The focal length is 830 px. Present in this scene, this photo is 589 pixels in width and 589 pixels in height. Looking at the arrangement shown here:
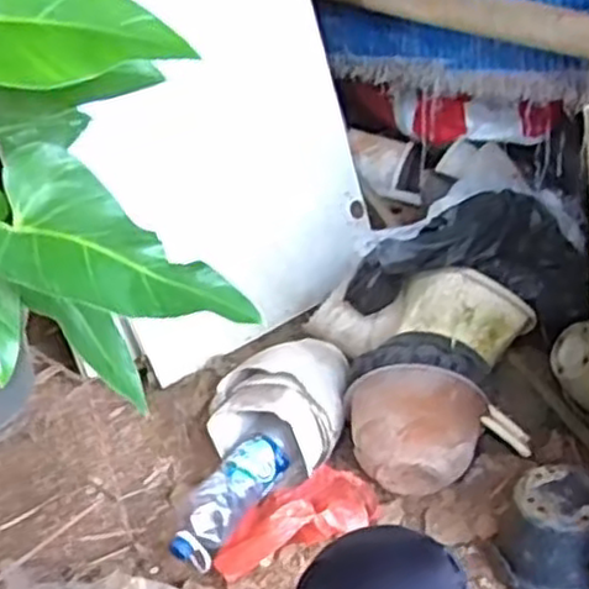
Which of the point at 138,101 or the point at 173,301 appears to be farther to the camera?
the point at 138,101

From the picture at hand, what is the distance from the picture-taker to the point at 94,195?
68.1cm

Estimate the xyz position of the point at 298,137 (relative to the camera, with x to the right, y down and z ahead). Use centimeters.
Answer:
(1.3, -29.2, 170.9)

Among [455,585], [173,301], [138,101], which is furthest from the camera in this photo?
[138,101]

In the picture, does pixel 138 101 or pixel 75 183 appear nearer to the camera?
pixel 75 183

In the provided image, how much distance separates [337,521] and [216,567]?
0.614ft

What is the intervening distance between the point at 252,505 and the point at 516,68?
90.8 centimetres

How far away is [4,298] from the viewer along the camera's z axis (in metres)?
0.685

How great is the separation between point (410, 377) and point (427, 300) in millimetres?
156

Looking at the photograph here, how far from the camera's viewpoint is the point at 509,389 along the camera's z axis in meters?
1.372

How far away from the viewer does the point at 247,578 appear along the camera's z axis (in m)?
1.130

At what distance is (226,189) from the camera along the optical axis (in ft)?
5.769

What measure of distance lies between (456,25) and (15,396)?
1023 mm

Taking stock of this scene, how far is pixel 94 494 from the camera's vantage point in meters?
1.311

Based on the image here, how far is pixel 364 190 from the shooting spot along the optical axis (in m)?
1.800

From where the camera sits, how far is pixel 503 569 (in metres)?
1.045

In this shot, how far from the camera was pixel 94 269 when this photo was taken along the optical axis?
25.26 inches

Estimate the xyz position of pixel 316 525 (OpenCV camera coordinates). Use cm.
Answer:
(3.0, 31.6, 110.6)

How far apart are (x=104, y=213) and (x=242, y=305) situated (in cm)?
12.8

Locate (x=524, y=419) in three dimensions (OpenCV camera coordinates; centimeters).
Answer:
(37.5, 20.2, 131.5)

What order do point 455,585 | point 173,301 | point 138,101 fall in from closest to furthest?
point 455,585 → point 173,301 → point 138,101

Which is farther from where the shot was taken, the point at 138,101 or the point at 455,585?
the point at 138,101

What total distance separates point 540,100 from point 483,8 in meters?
0.200
